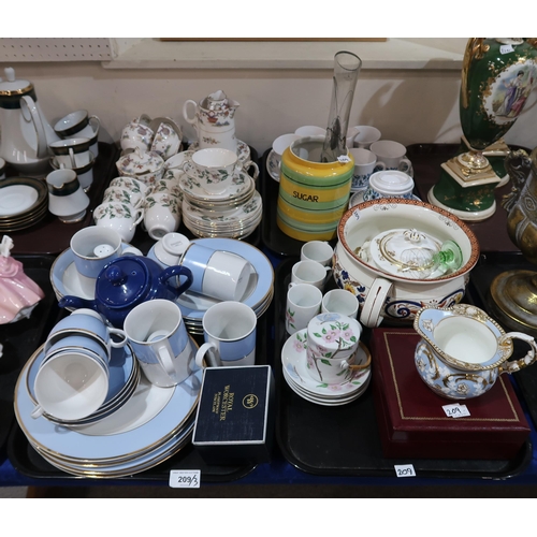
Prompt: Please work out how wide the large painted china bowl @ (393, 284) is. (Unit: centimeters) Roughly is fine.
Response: Approx. 23 centimeters

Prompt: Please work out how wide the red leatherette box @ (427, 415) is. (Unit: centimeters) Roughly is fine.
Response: Approx. 23 centimeters

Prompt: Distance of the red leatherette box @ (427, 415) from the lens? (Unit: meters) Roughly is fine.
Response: Approx. 0.97 meters

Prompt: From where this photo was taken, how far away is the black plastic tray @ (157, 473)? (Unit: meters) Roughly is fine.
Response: Approx. 0.99 meters

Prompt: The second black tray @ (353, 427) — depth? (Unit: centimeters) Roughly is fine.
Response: Approx. 105 centimeters

